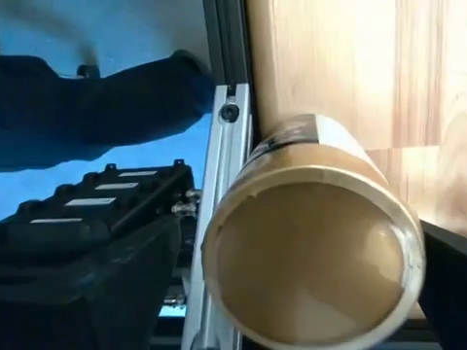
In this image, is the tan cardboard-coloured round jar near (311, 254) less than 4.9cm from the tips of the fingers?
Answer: yes
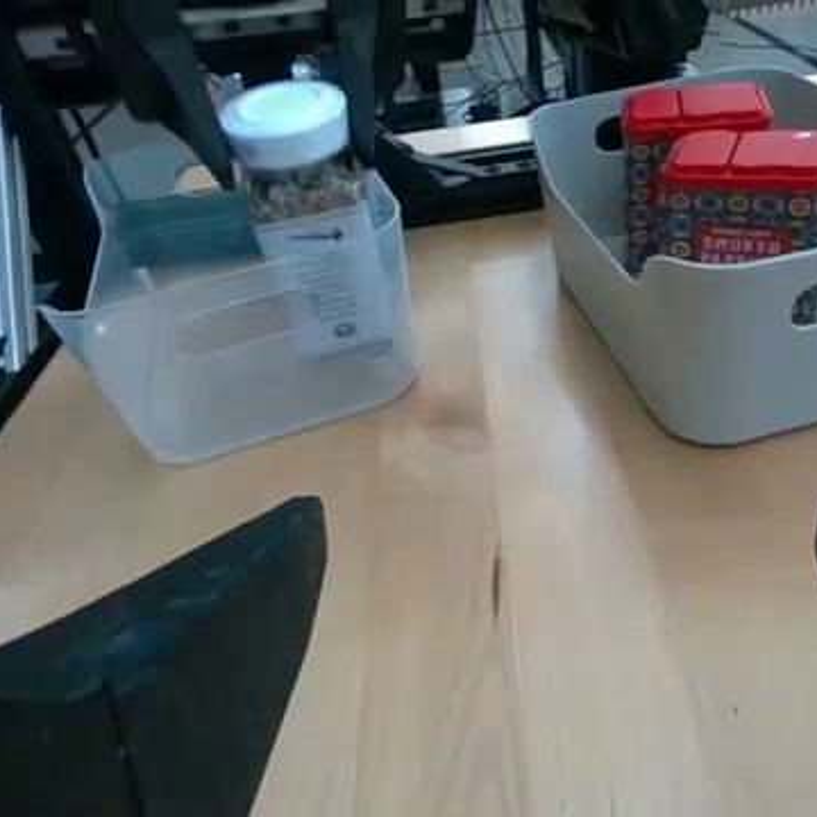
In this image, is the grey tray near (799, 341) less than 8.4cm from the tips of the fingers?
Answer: no
